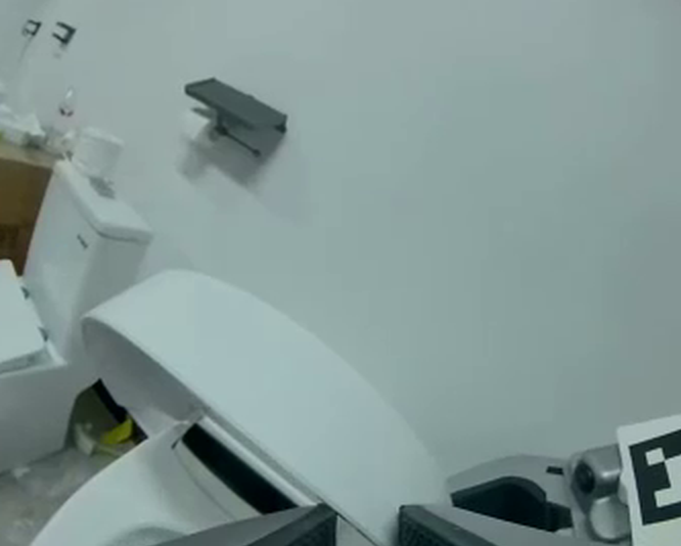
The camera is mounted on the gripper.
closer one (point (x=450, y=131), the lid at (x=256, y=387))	lid at (x=256, y=387)
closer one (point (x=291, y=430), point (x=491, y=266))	point (x=291, y=430)
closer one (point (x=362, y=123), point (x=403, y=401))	point (x=403, y=401)
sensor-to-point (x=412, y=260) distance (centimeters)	61
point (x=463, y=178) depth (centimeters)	59
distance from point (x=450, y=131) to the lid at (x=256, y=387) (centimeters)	65
